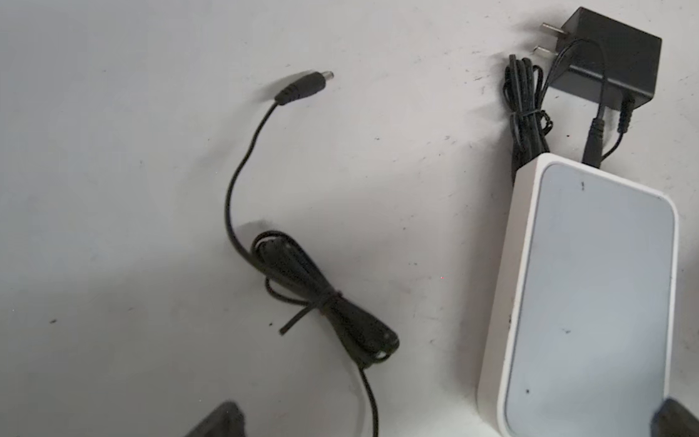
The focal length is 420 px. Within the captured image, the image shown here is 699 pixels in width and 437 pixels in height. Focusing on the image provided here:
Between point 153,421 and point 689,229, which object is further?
point 689,229

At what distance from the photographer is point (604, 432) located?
0.14 m

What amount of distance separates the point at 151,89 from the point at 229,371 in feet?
0.38

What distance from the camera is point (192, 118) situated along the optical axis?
198 millimetres

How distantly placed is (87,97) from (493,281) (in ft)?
0.60

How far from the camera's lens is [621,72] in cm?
18.3

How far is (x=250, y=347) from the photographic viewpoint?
17.5 centimetres

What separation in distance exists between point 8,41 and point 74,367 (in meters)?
0.13

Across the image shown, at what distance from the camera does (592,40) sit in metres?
0.18

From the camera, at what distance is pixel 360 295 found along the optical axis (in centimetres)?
18.0

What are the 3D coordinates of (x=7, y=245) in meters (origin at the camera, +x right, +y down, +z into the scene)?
(-0.117, 0.007, 0.183)

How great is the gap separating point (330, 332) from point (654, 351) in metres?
0.13

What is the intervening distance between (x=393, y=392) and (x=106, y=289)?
110 mm

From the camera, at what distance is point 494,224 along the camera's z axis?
0.19 meters

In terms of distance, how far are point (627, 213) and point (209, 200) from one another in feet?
0.57

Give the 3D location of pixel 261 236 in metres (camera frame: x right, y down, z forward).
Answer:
(-0.031, 0.006, 0.178)

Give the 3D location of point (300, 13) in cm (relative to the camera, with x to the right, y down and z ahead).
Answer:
(-2.2, -9.6, 21.4)

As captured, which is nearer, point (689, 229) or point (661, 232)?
point (661, 232)

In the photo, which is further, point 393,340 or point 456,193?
point 456,193

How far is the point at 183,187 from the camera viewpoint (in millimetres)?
190

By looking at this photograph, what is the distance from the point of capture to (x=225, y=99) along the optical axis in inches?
7.90
